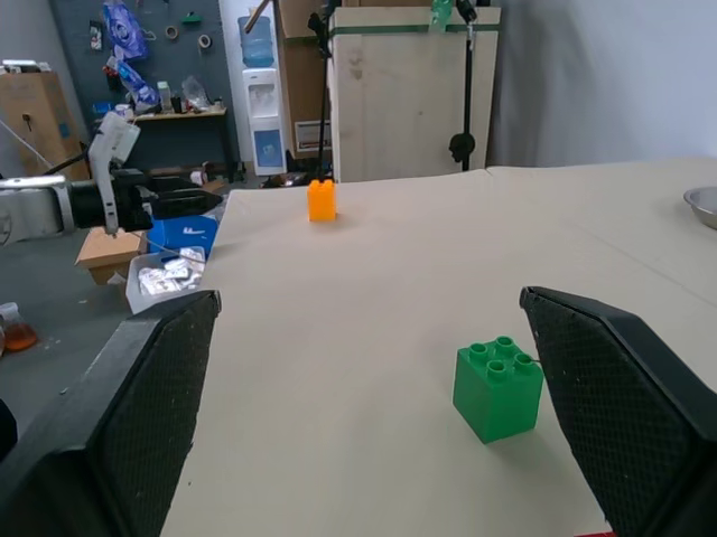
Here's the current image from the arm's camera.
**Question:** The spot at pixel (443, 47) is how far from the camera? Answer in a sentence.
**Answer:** The distance from the camera to the spot at pixel (443, 47) is 1072 millimetres.

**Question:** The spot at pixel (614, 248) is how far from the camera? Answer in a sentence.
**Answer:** The distance from the camera to the spot at pixel (614, 248) is 426 millimetres.

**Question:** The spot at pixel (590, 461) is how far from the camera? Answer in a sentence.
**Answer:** The distance from the camera to the spot at pixel (590, 461) is 76 millimetres.

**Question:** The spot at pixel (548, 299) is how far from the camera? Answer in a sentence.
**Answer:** The distance from the camera to the spot at pixel (548, 299) is 92 millimetres.

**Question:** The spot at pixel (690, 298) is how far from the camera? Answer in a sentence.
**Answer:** The distance from the camera to the spot at pixel (690, 298) is 339 millimetres.

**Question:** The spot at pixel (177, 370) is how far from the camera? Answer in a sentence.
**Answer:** The distance from the camera to the spot at pixel (177, 370) is 78 millimetres.

